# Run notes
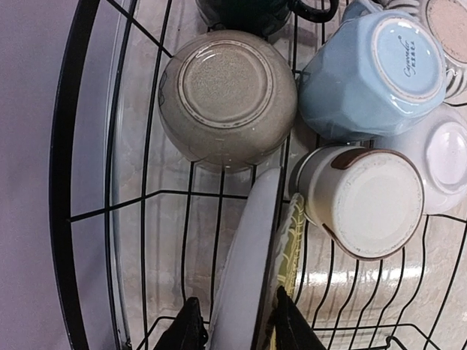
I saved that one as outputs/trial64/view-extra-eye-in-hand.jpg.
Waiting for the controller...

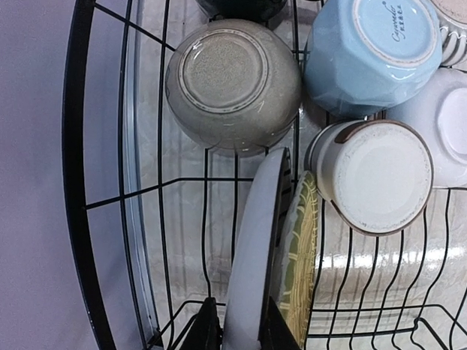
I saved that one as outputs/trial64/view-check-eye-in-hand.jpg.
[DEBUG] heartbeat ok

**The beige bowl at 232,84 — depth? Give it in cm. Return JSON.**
{"answer_cm": 16.2}

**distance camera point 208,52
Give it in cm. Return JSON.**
{"answer_cm": 16.1}

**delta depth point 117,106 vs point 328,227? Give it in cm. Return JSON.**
{"answer_cm": 4.9}

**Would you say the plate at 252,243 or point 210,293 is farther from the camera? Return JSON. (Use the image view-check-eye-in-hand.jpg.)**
{"answer": "point 210,293"}

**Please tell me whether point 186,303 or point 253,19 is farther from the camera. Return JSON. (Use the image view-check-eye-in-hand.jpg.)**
{"answer": "point 186,303"}

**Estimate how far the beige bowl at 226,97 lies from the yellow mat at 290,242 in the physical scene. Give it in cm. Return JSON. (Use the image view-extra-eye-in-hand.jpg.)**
{"answer_cm": 9.3}

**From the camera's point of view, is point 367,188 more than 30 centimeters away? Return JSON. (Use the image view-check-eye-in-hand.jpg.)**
{"answer": false}

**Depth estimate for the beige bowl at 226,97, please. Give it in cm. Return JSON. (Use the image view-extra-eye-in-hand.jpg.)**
{"answer_cm": 15.7}

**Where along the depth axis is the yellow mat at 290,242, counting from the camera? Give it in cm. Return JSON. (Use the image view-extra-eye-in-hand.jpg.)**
{"answer_cm": 11.7}

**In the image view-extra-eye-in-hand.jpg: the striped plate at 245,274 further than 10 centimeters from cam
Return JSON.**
{"answer": false}

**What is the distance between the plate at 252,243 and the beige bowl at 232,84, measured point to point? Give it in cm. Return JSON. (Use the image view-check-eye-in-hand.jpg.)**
{"answer_cm": 11.0}

